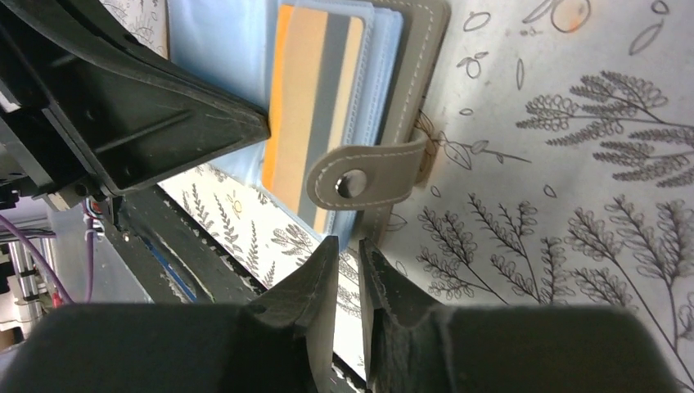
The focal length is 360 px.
Which is farther from the spot the photo was taken from, pixel (548, 293) or pixel (227, 173)?
Pixel (227, 173).

Which one is more distant from the lens: pixel (241, 213) or pixel (550, 210)?
Pixel (241, 213).

Camera distance of pixel (493, 273)? A rough figure will do.
12 centimeters.

Checking: how far is pixel (85, 236) from my camera right now? A rough figure will do.
48 centimeters.

Let me know the depth of pixel (623, 134). A rough figure will do.
9 centimeters.

What's the length of the vector from pixel (227, 173) to pixel (493, 273)? A rough figure will do.
16 centimeters.

